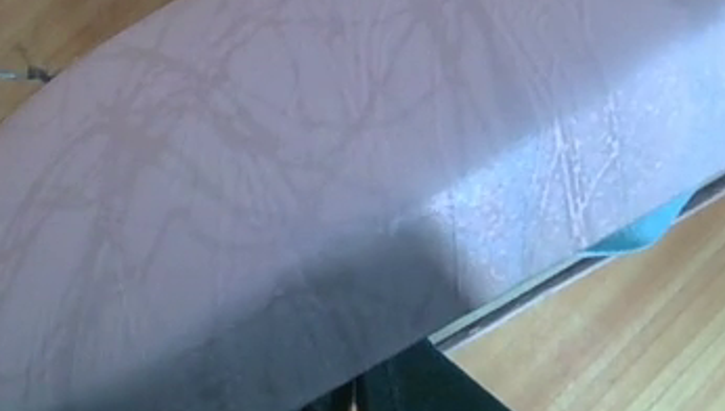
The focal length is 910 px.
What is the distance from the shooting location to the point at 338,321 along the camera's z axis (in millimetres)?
69

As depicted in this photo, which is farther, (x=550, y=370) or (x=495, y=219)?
(x=550, y=370)

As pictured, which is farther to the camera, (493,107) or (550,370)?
(550,370)

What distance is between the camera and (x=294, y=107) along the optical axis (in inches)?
2.96

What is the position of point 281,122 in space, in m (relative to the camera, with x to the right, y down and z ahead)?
(-0.007, -0.007, 0.075)

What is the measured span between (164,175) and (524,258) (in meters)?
0.031

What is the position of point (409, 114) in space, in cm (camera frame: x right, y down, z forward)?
(0.4, -0.7, 7.0)

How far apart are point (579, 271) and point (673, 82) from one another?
11.3cm

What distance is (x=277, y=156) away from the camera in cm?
7.3

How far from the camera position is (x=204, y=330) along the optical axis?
0.226 ft

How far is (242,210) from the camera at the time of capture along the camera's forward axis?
0.235ft

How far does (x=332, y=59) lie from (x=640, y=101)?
0.084 feet

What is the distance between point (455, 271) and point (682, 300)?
0.463 ft

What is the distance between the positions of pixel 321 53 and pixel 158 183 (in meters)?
0.018

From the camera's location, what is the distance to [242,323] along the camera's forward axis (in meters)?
0.068

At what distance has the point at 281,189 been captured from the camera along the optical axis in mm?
71

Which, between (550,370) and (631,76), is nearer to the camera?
(631,76)

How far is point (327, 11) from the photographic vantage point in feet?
0.266

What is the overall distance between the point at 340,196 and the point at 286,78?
0.015 metres

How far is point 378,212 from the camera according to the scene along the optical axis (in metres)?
0.067

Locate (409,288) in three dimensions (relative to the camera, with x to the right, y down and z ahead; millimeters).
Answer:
(3, 6, 68)
